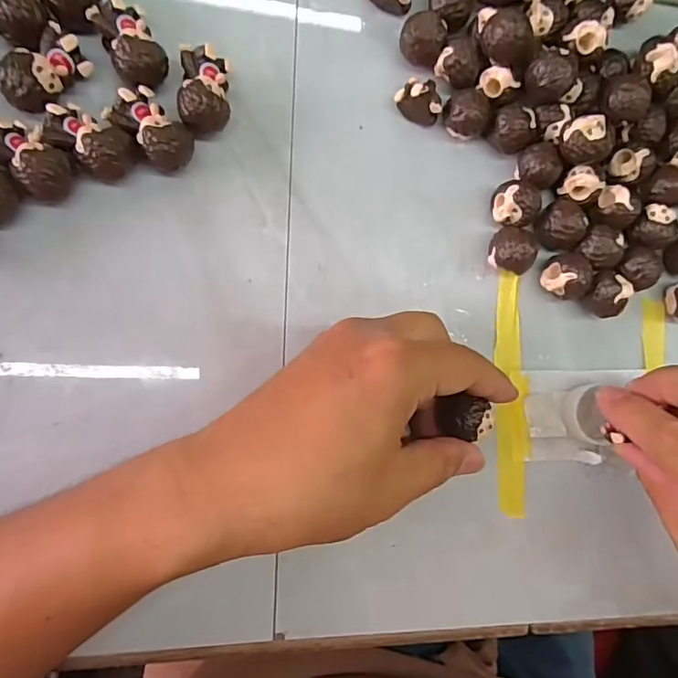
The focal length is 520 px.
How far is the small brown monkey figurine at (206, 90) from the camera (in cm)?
25.6
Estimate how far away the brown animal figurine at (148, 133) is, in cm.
24.9
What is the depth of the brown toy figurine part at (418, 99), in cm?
28.0
